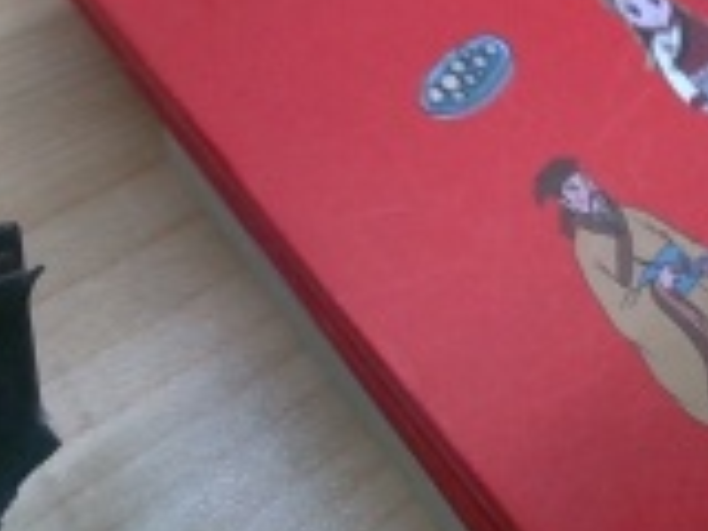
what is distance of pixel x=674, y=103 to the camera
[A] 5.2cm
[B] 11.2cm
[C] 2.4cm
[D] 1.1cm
B

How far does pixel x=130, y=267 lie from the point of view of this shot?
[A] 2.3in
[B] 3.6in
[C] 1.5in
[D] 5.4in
D

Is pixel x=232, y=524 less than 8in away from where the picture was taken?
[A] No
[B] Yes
B

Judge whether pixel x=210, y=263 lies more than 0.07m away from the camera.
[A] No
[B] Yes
B

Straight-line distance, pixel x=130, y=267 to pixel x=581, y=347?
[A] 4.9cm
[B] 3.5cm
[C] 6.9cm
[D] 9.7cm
C

